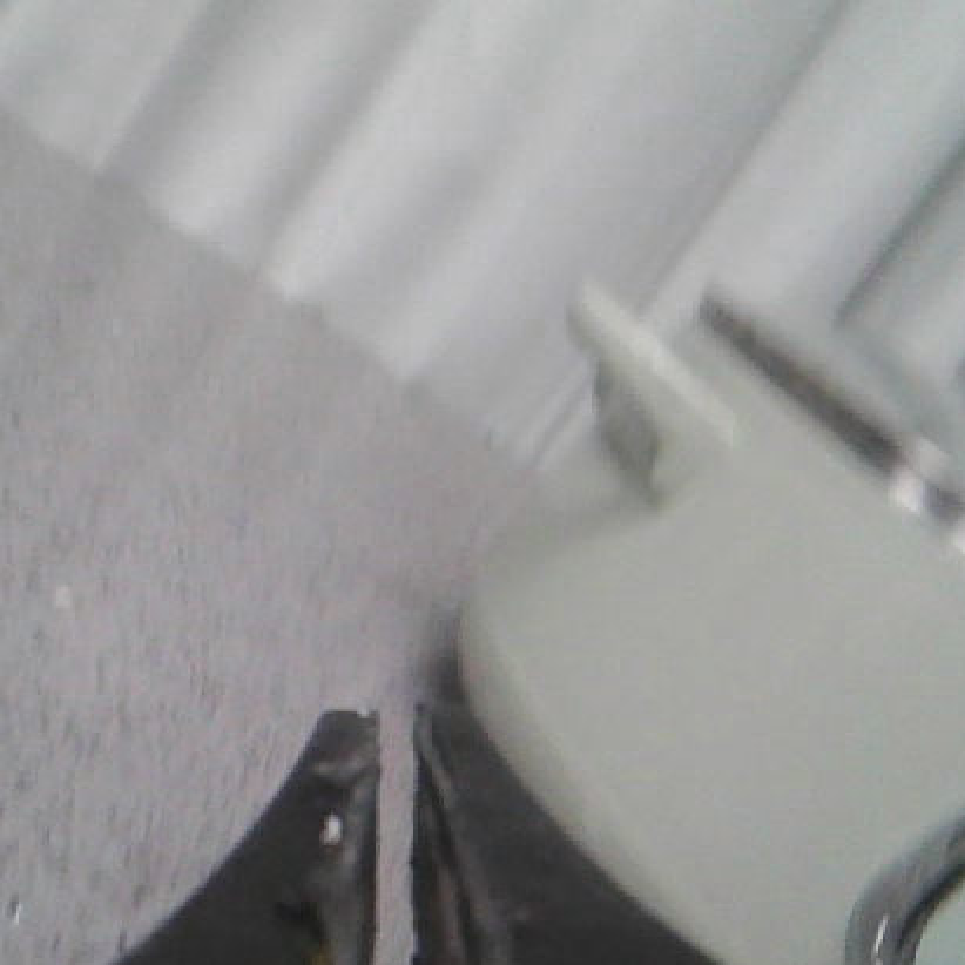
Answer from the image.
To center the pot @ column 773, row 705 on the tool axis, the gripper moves 9 cm right and 6 cm down.
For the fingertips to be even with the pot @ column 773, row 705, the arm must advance 13 cm.
